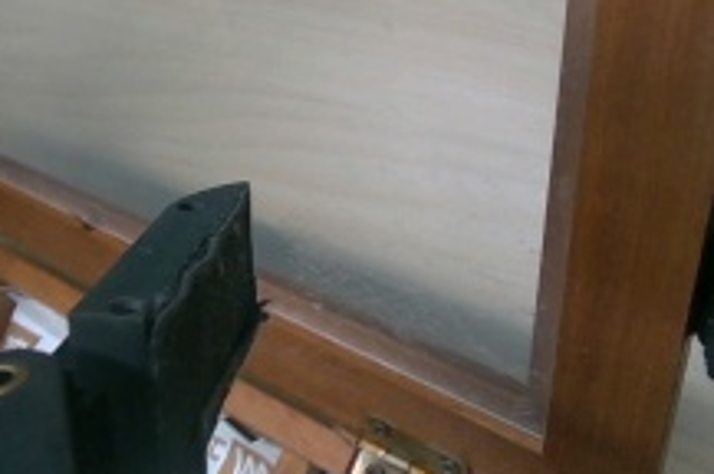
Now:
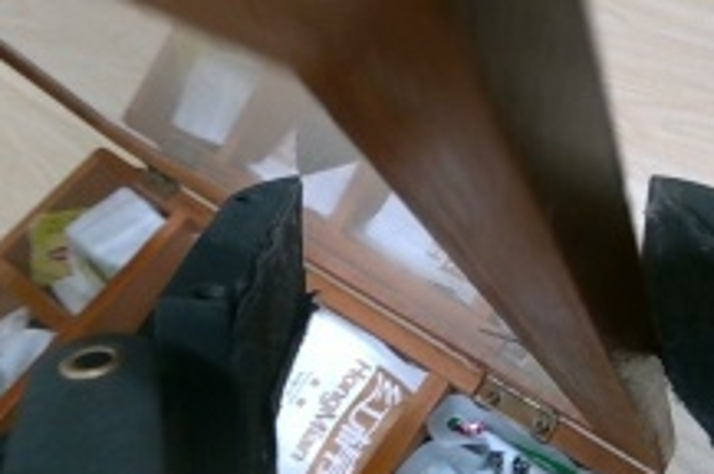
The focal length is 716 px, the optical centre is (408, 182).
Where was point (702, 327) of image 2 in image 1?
on the gripper
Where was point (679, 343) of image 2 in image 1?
on the gripper
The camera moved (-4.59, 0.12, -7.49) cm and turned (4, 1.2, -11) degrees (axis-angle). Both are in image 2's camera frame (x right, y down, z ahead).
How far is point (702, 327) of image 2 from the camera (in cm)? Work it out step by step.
Same point in image 1: it moves with the camera, so can't triangulate
Estimated depth: about 8.4 cm
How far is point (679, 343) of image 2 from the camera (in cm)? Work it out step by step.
Same point in image 1: it moves with the camera, so can't triangulate
Estimated depth: about 9.0 cm
